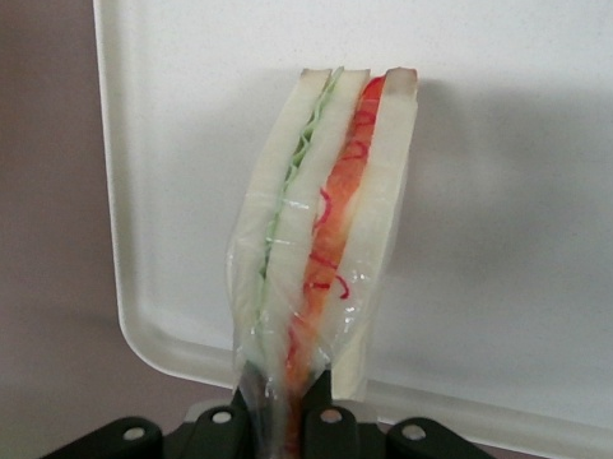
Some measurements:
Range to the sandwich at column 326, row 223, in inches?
6.0
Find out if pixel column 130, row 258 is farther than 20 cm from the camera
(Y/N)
Y
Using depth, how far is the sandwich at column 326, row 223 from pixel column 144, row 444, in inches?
3.0
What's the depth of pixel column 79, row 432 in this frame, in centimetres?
36.5
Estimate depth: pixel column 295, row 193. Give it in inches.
6.2
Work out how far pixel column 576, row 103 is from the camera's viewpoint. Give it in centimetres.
20.1
